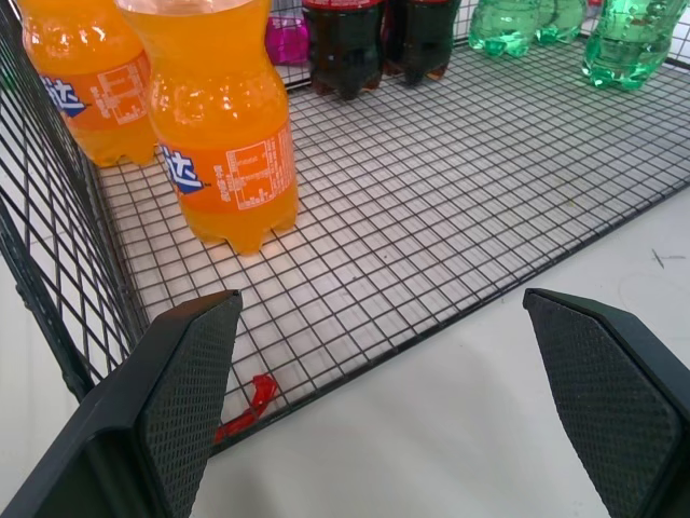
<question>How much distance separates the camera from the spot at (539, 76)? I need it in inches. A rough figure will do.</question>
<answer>15 inches</answer>
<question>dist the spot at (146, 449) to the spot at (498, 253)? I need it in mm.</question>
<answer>201 millimeters</answer>
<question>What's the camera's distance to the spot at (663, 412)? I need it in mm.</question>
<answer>60 millimeters</answer>
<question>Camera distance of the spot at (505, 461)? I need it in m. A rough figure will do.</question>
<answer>0.15 meters</answer>
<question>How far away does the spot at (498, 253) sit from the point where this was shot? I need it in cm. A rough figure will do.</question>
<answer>23 centimeters</answer>
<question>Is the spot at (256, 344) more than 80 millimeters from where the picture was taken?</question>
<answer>yes</answer>
